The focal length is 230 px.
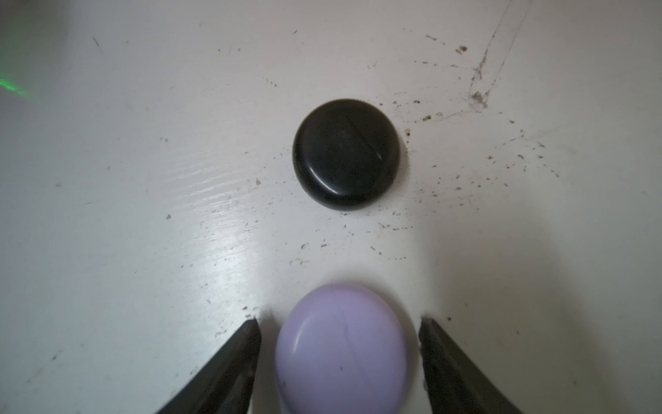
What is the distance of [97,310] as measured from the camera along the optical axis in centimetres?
10.0

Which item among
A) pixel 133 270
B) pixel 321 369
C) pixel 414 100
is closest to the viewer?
pixel 321 369

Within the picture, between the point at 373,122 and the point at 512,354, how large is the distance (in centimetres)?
10.8

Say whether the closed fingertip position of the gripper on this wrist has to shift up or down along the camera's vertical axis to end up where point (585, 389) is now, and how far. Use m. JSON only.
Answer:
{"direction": "down", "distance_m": 0.020}

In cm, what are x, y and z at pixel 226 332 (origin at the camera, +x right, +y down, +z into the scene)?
(-4.7, 5.2, 9.8)

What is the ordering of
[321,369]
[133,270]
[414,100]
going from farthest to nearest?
[414,100]
[133,270]
[321,369]

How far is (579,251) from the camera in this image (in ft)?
0.349

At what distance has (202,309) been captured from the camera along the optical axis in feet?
0.329

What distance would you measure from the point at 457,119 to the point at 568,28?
0.311 ft

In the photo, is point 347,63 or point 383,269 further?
point 347,63

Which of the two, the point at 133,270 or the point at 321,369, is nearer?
the point at 321,369

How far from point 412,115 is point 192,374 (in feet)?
0.491

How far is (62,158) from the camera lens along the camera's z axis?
0.384ft

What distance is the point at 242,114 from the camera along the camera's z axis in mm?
123

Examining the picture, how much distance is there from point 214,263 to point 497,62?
17.9 cm

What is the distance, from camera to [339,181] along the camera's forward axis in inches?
3.73

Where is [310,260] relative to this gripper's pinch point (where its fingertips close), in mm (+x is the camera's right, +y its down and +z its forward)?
(-12, -26, 10)

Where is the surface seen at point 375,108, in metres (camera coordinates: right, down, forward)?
(0.018, -0.039, 0.103)

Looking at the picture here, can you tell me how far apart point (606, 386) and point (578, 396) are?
1.2 centimetres

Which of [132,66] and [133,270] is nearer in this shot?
[133,270]

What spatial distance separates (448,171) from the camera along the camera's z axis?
0.379 feet

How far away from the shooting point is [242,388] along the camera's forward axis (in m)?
0.083

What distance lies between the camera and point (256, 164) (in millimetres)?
116

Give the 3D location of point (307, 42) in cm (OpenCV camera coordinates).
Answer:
(-1.7, -8.7, 13.5)

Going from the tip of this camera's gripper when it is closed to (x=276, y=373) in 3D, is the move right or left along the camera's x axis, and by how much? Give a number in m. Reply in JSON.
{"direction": "left", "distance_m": 0.022}

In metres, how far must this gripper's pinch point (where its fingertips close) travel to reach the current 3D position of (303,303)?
0.022

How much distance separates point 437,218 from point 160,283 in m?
0.129
